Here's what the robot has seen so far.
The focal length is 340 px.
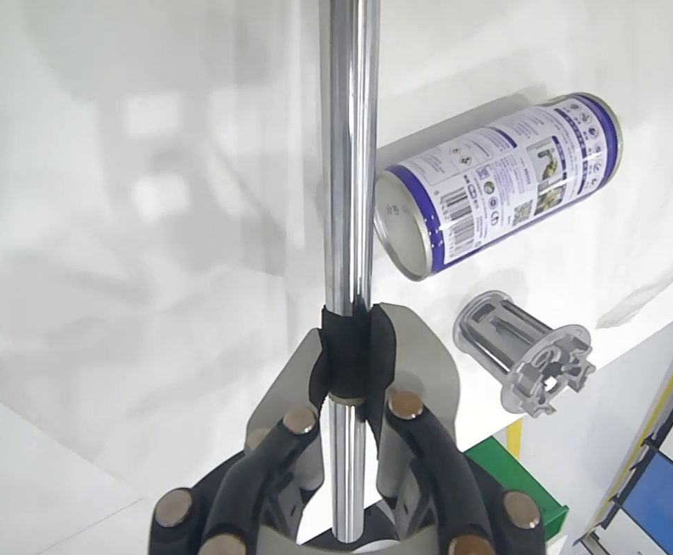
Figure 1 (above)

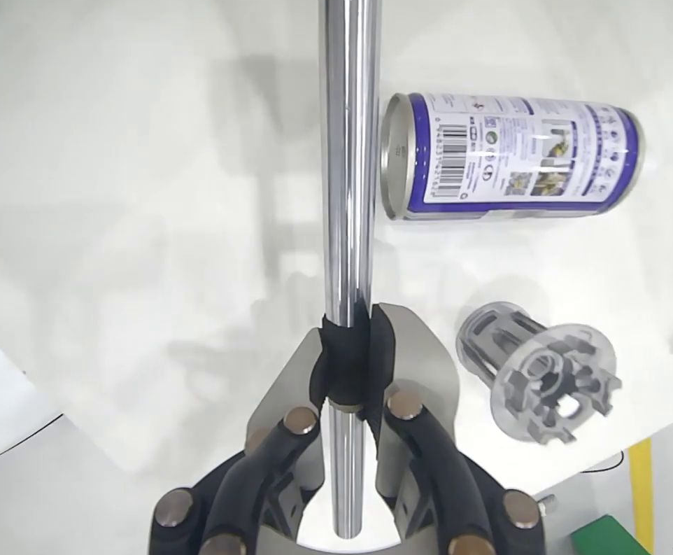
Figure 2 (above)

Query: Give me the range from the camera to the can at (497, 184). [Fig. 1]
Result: It's roughly 12.0 centimetres from the lens.
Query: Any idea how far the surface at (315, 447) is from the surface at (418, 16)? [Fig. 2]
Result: Best guess: 16.9 centimetres.
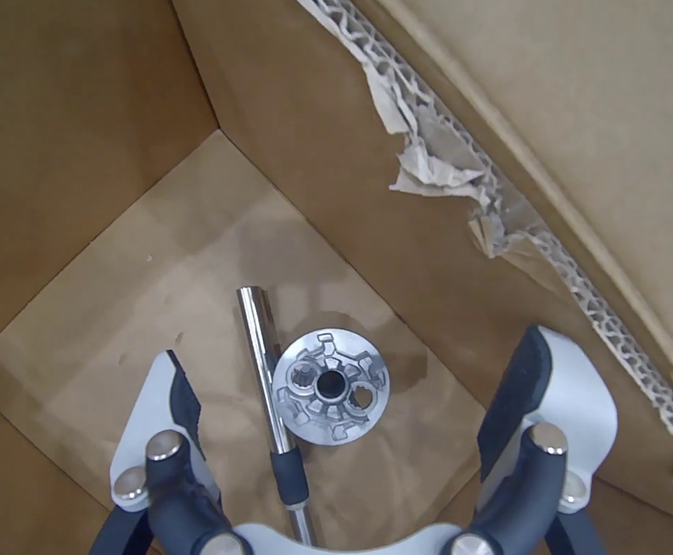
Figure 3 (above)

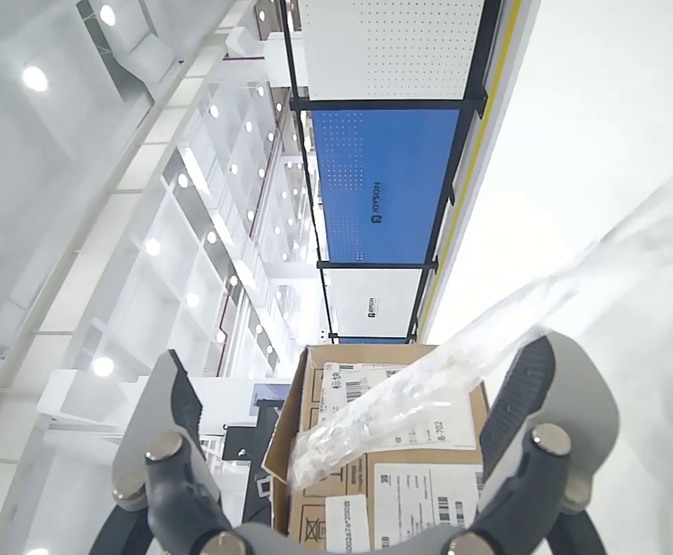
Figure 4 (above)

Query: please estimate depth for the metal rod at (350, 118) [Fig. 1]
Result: Roughly 9.6 centimetres.
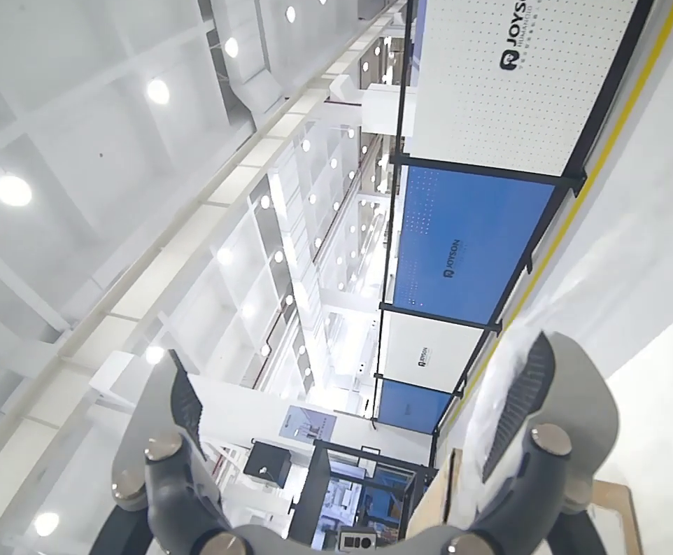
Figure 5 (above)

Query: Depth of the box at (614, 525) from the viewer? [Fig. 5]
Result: I'd estimate 22.9 centimetres.
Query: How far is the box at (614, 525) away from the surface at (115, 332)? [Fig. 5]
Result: Around 435.8 centimetres, point to point.
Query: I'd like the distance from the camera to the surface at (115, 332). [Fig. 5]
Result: Approximately 371.5 centimetres.
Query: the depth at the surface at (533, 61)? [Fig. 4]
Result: Close to 20.5 centimetres.
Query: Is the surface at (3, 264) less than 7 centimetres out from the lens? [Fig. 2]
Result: no
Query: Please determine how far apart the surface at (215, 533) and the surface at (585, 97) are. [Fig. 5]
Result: Around 231.0 centimetres.
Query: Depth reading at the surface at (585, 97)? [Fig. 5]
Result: Maybe 169.1 centimetres.
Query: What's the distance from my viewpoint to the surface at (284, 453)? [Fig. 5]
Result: Roughly 377.0 centimetres from the viewpoint.
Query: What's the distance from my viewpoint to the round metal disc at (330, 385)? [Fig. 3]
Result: The depth is 17.5 centimetres.
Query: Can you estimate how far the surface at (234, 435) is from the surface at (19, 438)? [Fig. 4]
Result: Around 191.1 centimetres.
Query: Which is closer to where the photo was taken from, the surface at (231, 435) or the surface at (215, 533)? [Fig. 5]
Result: The surface at (215, 533), it seems.
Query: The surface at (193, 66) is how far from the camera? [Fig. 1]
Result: 11.5 centimetres.
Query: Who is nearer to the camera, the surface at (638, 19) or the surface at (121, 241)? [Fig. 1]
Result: the surface at (121, 241)
